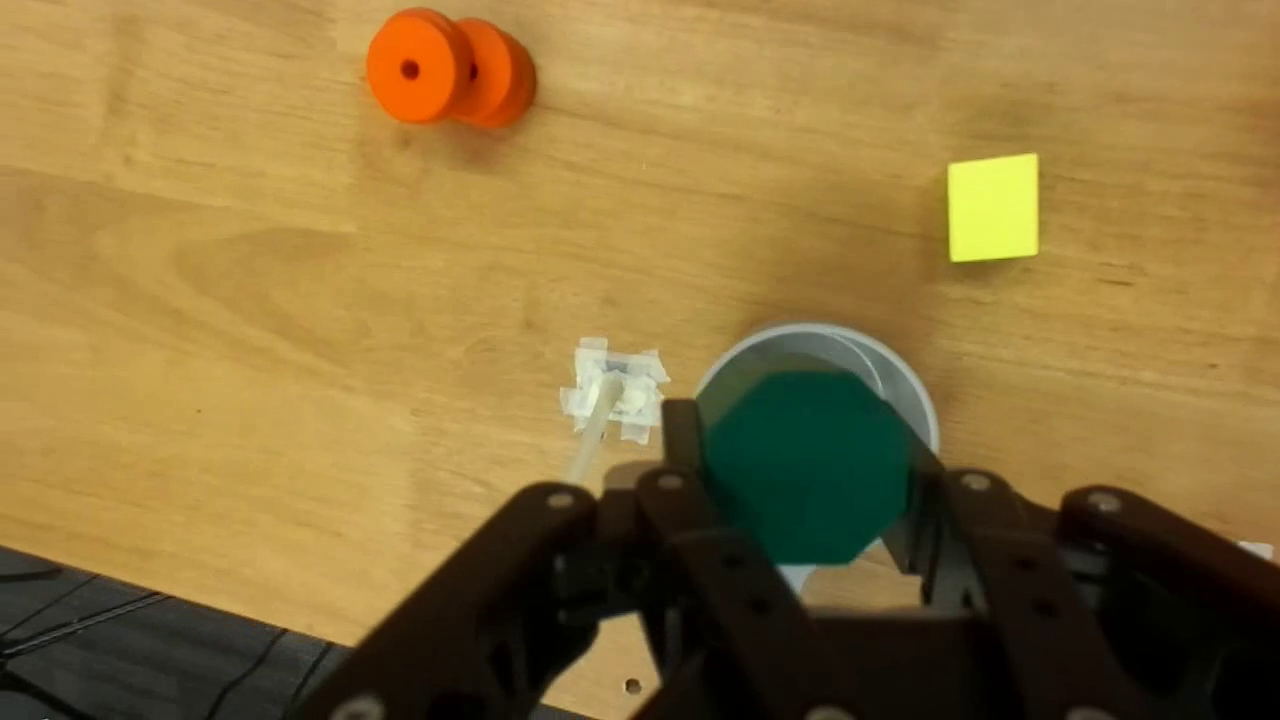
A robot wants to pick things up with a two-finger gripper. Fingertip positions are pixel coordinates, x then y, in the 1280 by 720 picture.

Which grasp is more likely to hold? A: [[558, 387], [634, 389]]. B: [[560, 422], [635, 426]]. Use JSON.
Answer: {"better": "B", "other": "misses"}

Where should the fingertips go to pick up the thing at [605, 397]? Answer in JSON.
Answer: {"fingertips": [[561, 427], [627, 415]]}

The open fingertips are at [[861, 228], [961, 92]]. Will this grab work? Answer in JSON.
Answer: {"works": false, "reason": "slips"}

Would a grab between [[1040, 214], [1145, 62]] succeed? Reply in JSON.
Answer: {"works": false, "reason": "finger_hits_object"}

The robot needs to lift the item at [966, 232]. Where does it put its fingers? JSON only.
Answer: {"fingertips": [[906, 215], [1052, 198]]}

